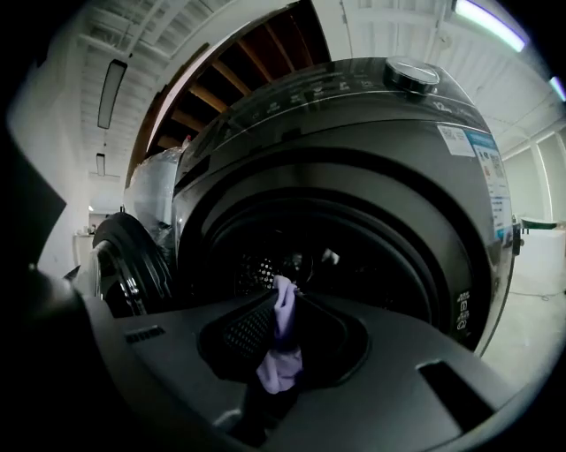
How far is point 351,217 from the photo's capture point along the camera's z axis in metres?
0.112

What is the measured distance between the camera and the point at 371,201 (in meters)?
0.102

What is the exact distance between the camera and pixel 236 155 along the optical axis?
0.496 ft

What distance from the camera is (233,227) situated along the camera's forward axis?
0.558 ft

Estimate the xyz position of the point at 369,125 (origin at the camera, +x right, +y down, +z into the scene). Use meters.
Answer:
(0.072, -0.087, 0.090)

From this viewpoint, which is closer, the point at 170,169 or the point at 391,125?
the point at 391,125

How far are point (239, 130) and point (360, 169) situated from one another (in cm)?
15.9

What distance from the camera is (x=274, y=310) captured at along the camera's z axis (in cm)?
9.6

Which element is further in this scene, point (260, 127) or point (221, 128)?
point (221, 128)

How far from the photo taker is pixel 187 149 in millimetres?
245

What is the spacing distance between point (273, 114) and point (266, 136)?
1.23 inches

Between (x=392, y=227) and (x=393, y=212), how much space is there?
13 mm

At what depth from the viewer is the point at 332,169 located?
0.112 m

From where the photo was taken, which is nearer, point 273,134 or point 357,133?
point 357,133

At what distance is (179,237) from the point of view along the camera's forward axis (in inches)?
8.91

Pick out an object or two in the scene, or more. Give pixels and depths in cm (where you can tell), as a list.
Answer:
- purple cloth [281,365]
- washer [354,142]: 9.6 cm

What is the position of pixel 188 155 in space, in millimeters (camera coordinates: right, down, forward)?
(-213, -151, 234)

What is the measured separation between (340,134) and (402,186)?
0.226 ft
